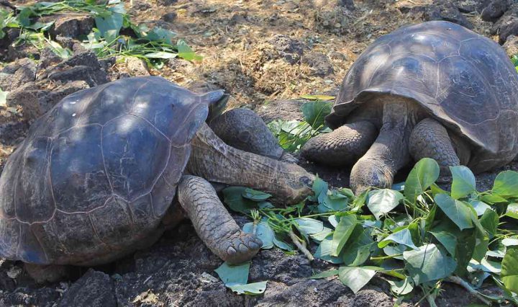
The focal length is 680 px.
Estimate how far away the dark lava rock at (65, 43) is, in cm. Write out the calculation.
Edges: (55, 39), (74, 44)
Actual size ≈ 17.6 cm
Size in the image = √((74 - 55)² + (44 - 39)²) = 20 px
Depth = focal length × actual size / size in the image = 680 × 17.6 / 20 = 598.4 cm
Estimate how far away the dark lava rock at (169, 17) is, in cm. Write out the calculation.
Edges: (161, 17), (177, 17)
Actual size ≈ 16.2 cm
Size in the image = 177 - 161 = 16 px
Depth = focal length × actual size / size in the image = 680 × 16.2 / 16 = 688.5 cm
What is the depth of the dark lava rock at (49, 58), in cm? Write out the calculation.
Edges: (39, 59), (63, 59)
Actual size ≈ 19.0 cm
Size in the image = 63 - 39 = 24 px
Depth = focal length × actual size / size in the image = 680 × 19.0 / 24 = 538.3 cm
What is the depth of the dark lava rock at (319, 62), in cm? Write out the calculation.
Edges: (307, 52), (330, 74)
Actual size ≈ 27.9 cm
Size in the image = √((330 - 307)² + (74 - 52)²) = 32 px
Depth = focal length × actual size / size in the image = 680 × 27.9 / 32 = 592.9 cm
